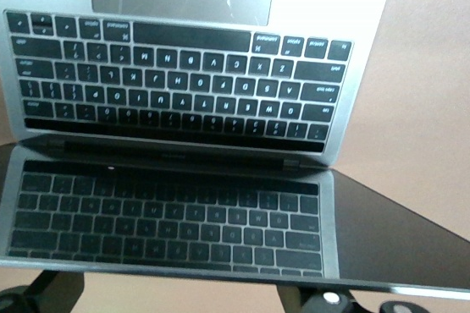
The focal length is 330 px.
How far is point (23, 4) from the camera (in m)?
0.250
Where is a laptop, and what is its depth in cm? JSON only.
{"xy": [196, 51], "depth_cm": 26.2}
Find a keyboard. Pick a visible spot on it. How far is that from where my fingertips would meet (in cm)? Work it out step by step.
Where the fingertips would meet: at (181, 251), depth ≈ 16.4 cm
Keyboard: at (96, 76), depth ≈ 27.4 cm
Ahead = object depth − fingertip depth = 27.4 − 16.4 = 11.0 cm
Right of the fingertips ≈ -7.8 cm
Down from the fingertips ≈ -10.5 cm
Total distance = √(ahead² + right² + down²) = √(11.0² + (-7.8)² + (-10.5)²) = 17.1 cm
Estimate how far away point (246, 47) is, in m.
0.260
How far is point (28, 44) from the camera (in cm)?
26.4
